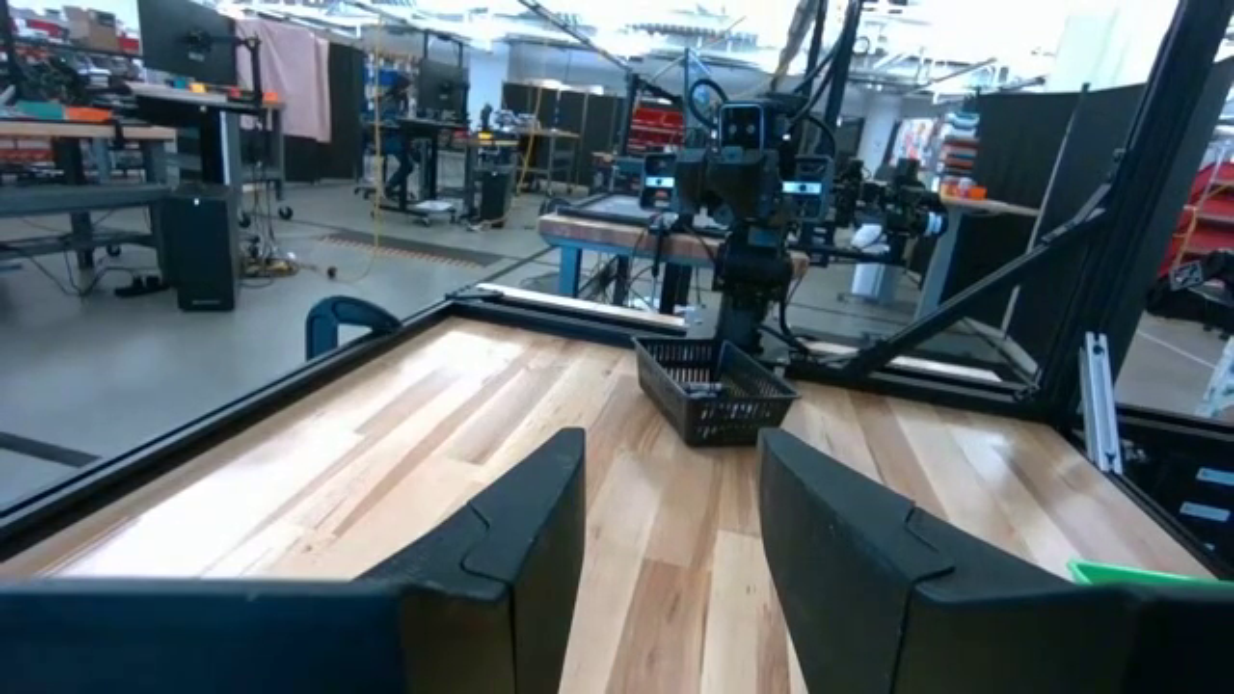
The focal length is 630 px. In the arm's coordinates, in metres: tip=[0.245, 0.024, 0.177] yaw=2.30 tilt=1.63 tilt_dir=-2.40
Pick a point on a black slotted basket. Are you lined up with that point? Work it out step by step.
Black slotted basket: pixel (722, 398)
Spot straight below the gripper: below the image
Offset right in the image ≈ 0.089 m
Offset up in the image ≈ 0.403 m
Image right, in the arm's axes = (cos(yaw), sin(yaw)) = (cos(2.30), sin(2.30)) = (-0.666, 0.746)
Image up, in the arm's axes = (-sin(yaw), cos(yaw)) = (-0.746, -0.666)
Move = offset right · image right + offset up · image up = 0.089 · (-0.666, 0.746) + 0.403 · (-0.746, -0.666) = (-0.360, -0.202) m
New position = tip + move = (0.245, 0.024) + (-0.360, -0.202) = (-0.115, -0.178) m
Distance to move = √((-0.360)² + (-0.202)²) = 0.413 m
Lined up (within 0.02 m)? 0.413 ≥ 0.02, so no
